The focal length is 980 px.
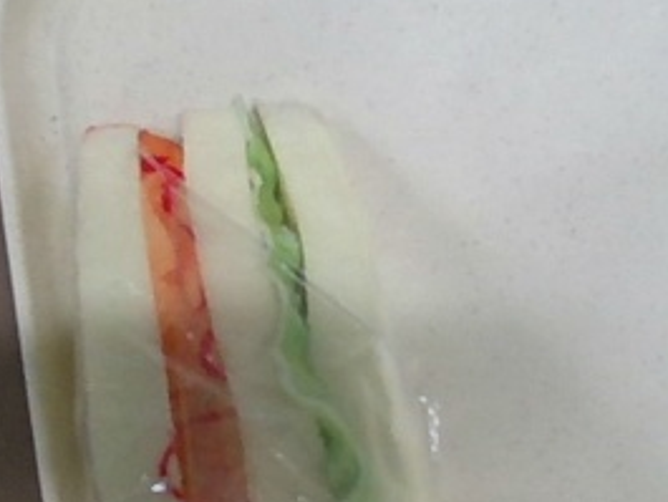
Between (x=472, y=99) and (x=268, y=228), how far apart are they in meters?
0.050

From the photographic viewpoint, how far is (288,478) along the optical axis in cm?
15.2

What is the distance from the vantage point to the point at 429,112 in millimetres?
197

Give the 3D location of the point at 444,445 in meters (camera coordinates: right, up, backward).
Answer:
(0.023, -0.041, -0.202)

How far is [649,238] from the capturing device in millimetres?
196

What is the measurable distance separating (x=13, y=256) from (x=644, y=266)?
12.6 centimetres

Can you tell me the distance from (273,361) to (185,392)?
15 millimetres

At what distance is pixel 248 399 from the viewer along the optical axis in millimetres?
158

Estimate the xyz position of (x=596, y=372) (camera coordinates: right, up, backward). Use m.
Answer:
(0.054, -0.025, -0.199)

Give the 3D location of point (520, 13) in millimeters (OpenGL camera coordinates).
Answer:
(37, 46, -194)

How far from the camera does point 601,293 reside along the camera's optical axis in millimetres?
197

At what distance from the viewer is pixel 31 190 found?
0.201m

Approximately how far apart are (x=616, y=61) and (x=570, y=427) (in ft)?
0.245

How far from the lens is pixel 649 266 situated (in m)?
0.196

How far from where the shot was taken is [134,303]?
6.61 inches

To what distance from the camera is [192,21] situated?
19.8 centimetres

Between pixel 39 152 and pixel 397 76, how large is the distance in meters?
0.073

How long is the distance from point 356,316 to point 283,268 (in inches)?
0.61
